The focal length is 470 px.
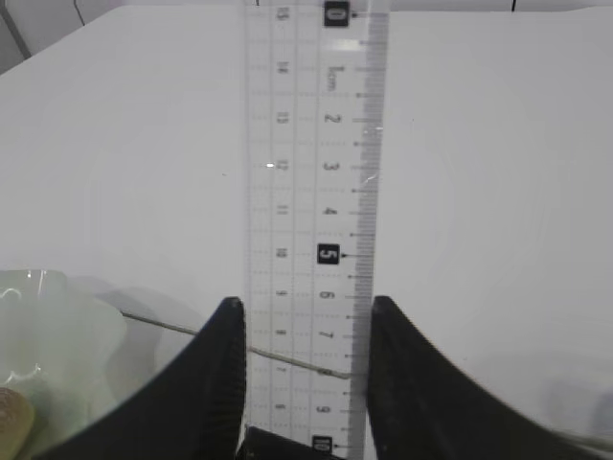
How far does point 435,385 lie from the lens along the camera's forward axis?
3.08 inches

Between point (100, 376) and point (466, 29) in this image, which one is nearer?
point (100, 376)

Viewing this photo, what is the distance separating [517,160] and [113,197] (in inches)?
14.41

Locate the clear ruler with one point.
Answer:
(312,172)

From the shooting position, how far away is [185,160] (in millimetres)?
475

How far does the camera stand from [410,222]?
36.5cm

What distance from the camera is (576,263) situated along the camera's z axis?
31.6cm

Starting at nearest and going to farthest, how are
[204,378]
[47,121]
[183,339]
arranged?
1. [204,378]
2. [183,339]
3. [47,121]

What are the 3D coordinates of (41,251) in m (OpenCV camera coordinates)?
(-0.228, 0.034, 0.405)

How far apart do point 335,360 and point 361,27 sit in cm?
7.8

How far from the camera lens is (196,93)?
581 millimetres

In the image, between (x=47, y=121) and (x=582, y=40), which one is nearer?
(x=582, y=40)

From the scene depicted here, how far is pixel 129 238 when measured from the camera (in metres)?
0.40

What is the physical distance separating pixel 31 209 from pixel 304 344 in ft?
1.41

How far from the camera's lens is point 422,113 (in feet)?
1.56

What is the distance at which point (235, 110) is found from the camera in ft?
1.76

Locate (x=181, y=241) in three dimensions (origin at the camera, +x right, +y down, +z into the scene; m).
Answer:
(-0.105, 0.024, 0.389)

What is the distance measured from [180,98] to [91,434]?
21.92 inches
